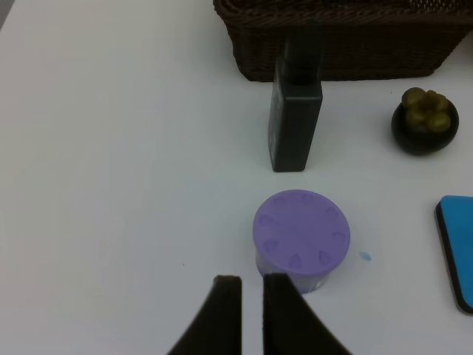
Does pointing the jaws straight at the dark basket @ <375, 38> require an upward or a downward shift in the gripper camera image? Answer in a sentence. To be aimed dead at the dark basket @ <375, 38>, I should move in my camera view up.
In order to align with the purple-lidded tub @ <301, 231>, should the arm translate left or right? Answer in a sentence. In the photo, the purple-lidded tub @ <301, 231> is found to the right of the gripper.
How far do I shift left or right to line up with the dark basket @ <375, 38>, in cm? Answer in a sentence. Compared with the fingertips, the dark basket @ <375, 38> sits off to the side by 13.7 centimeters to the right.
if the hand moves 10 centimeters straight ahead, does it still fall short of the bottle @ <296, 101>
Return a boolean. true
Along the approach axis only, how far from the fingertips to the purple-lidded tub @ <301, 231>, in cm? Answer in a sentence. Looking down the gripper's axis, the fingertips are behind the purple-lidded tub @ <301, 231> by 20.4 centimeters.
Approach-axis distance from fingertips to the dark basket @ <375, 38>, please. Use cm. Answer in a sentence. For the fingertips to be even with the dark basket @ <375, 38>, the arm must advance 38.0 centimeters.
